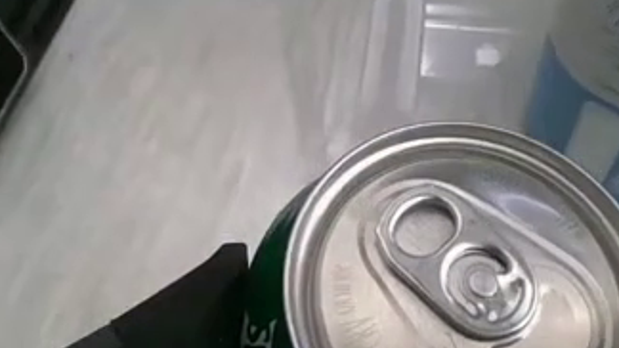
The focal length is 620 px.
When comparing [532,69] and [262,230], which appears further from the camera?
[532,69]

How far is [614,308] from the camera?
8.2 centimetres

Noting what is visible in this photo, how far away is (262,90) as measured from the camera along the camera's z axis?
10.42 inches

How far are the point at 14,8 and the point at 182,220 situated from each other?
14.1cm

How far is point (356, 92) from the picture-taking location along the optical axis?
259 millimetres

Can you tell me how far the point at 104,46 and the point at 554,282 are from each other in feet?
0.814

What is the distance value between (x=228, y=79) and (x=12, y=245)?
0.103 metres

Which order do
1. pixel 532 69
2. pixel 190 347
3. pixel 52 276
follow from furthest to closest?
pixel 532 69 → pixel 52 276 → pixel 190 347

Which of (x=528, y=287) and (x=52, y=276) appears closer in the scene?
(x=528, y=287)

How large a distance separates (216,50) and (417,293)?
21.7 centimetres

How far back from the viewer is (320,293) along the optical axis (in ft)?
0.268

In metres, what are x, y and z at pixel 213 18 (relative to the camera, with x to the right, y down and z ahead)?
(-0.043, -0.071, 0.290)

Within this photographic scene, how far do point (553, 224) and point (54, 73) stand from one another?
245 mm

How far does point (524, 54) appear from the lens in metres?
0.262

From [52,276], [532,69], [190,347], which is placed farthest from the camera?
[532,69]

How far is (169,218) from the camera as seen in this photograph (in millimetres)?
237

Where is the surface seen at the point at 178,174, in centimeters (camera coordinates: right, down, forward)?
(-4.9, 0.0, 24.7)

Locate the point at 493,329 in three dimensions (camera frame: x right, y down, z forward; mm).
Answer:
(24, 20, 78)

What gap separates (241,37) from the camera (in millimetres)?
282

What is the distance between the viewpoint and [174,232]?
23.4cm

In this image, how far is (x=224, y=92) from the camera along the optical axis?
266 millimetres

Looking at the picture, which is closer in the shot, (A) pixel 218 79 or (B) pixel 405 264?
(B) pixel 405 264

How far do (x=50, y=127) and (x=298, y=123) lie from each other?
0.101 m
